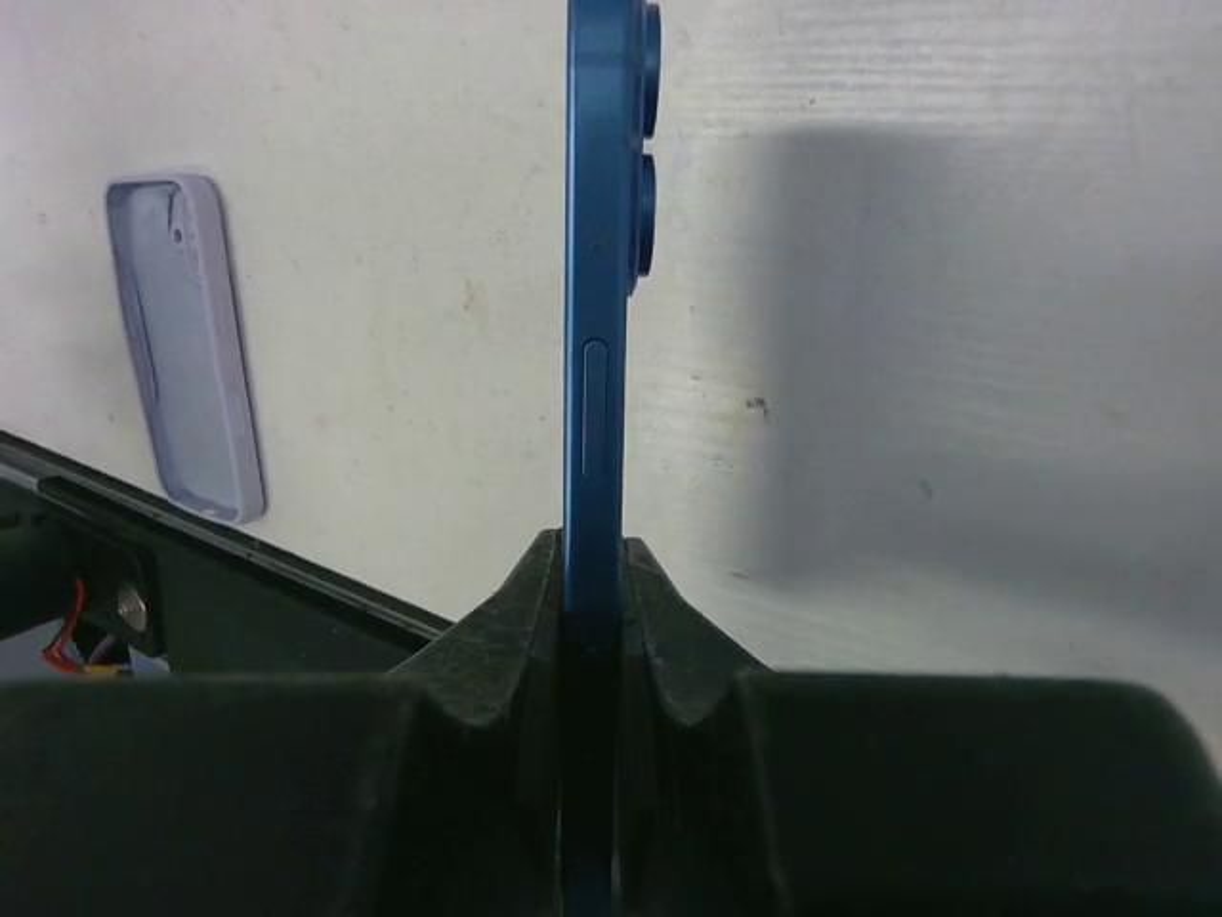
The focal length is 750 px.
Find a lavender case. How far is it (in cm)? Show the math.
Location: (167, 230)
Edges: (158, 176), (211, 516)
Size in the image = √((211 − 158)² + (516 − 176)²) = 344 px
Real size ≈ 15.3 cm
Depth = focal length × real size / size in the image = 750 × 15.3 / 344 = 33.4 cm
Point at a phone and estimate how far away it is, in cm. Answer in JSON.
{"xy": [613, 33], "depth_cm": 8.7}
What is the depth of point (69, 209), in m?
0.368
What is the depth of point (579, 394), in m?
0.095
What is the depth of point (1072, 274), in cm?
15.2
